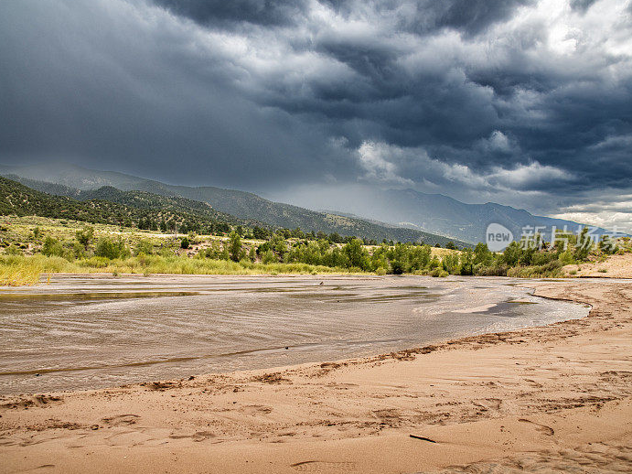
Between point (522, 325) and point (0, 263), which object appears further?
point (0, 263)

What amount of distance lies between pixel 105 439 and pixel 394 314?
503 inches

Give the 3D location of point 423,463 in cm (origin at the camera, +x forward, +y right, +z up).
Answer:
(291, 90, -190)

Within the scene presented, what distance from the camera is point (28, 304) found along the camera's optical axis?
14317 millimetres

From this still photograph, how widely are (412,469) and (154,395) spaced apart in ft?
12.5

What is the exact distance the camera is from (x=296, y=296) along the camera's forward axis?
22.3 meters

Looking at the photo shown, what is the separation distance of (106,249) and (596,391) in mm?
63480

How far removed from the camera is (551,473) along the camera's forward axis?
8.90 ft

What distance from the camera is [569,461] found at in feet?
9.56

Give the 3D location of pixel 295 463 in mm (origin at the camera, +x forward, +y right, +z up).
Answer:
(2924, -165, -1894)

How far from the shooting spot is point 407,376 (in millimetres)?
5955

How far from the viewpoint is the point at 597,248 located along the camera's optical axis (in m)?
61.1

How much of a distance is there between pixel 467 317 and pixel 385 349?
730 centimetres

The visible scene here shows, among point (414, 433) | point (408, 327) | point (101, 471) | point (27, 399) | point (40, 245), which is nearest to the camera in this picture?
point (101, 471)

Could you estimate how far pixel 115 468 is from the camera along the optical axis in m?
2.85

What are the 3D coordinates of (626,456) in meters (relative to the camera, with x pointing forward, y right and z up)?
(2.98, 2.69, -1.91)

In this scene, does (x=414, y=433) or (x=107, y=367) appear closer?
(x=414, y=433)

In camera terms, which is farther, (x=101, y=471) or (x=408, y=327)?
(x=408, y=327)

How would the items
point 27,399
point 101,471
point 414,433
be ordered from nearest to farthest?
point 101,471, point 414,433, point 27,399

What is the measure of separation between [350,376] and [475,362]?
267 cm

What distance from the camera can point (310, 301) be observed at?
19250 millimetres

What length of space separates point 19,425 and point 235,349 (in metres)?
4.79

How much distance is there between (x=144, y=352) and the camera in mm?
7873
